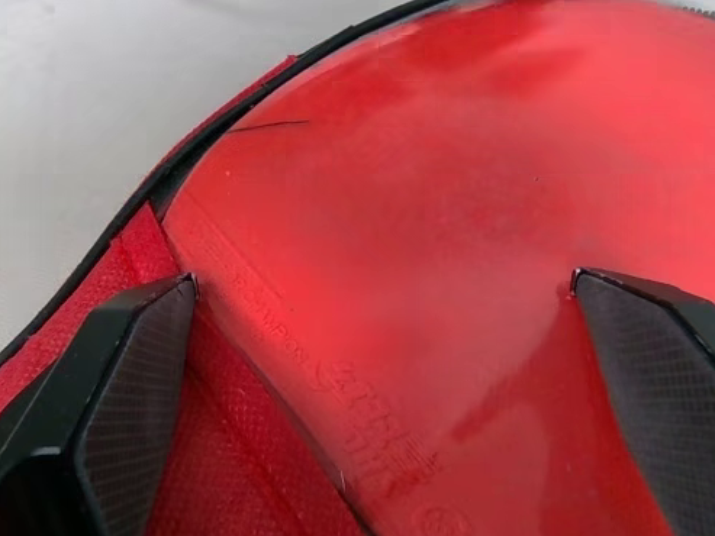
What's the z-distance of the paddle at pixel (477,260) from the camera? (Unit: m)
0.108
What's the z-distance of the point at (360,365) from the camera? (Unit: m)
0.098
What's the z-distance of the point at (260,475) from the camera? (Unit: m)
0.091
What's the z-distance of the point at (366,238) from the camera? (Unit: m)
0.107
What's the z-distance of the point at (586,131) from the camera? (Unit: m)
0.120
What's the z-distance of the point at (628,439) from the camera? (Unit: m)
0.088
